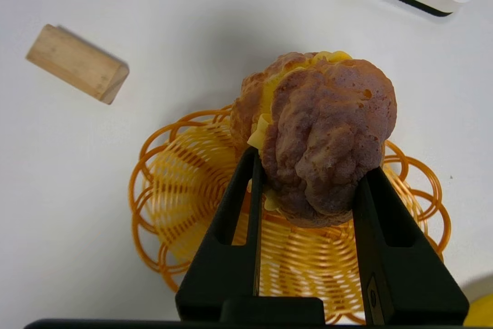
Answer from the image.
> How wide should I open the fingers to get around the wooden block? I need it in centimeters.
3.1 cm
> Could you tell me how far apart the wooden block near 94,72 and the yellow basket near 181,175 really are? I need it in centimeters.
10.5 cm
